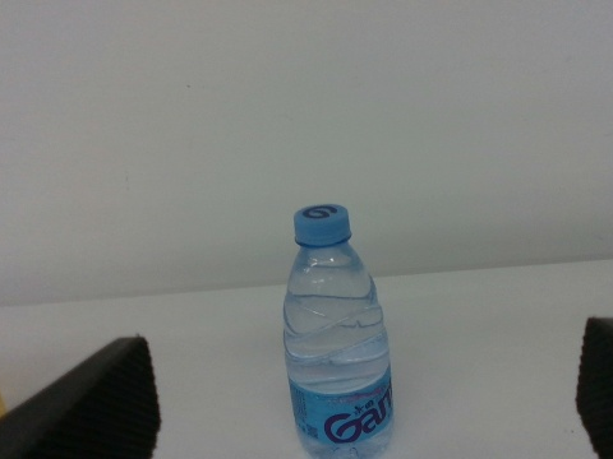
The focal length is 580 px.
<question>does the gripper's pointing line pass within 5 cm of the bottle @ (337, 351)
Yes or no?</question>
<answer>No</answer>
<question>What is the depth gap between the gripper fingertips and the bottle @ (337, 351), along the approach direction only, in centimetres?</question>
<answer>About 17.9 cm</answer>
